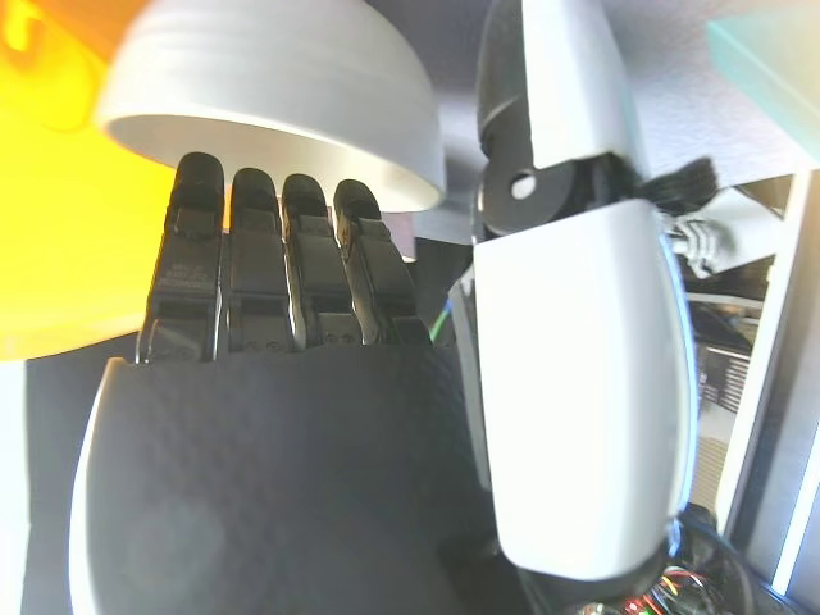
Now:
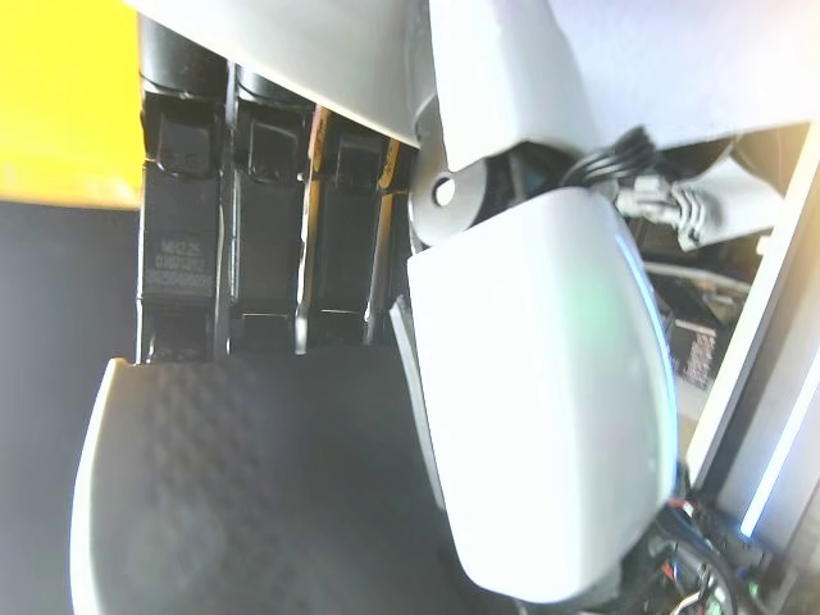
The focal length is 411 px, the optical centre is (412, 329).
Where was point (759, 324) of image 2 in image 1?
[767, 366]
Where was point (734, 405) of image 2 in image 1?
[752, 451]
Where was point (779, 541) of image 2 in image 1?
[814, 597]
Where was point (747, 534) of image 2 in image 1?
[780, 593]
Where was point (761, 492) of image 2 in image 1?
[790, 544]
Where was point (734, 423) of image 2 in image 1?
[755, 470]
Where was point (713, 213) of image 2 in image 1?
[724, 241]
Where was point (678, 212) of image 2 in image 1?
[686, 243]
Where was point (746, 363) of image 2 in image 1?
[759, 406]
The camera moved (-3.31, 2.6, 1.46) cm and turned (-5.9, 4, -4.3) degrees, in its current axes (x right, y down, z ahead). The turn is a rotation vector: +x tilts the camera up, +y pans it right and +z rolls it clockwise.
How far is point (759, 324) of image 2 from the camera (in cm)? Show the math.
Match in image 1: (767, 366)
Lens distortion: too large to triangulate
Estimated depth ≈ 41.5 cm
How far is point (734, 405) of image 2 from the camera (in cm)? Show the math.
Match in image 1: (752, 451)
Lens distortion: too large to triangulate
Estimated depth ≈ 42.1 cm
